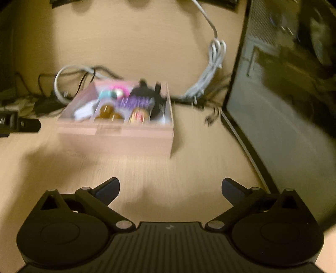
Straight-line distance, the computer case @ [279, 109] to the surface at [233, 82]?
(1) 0.083 m
(2) 0.155 m
(2) 0.155 m
depth of the surface at [259, 159]
(1) 0.129 m
(2) 0.459 m
(3) 0.243 m
(3) 0.243 m
How far off is the surface at [97, 21] from whoever took this picture?
(1) 0.166 m
(2) 0.269 m
(2) 0.269 m
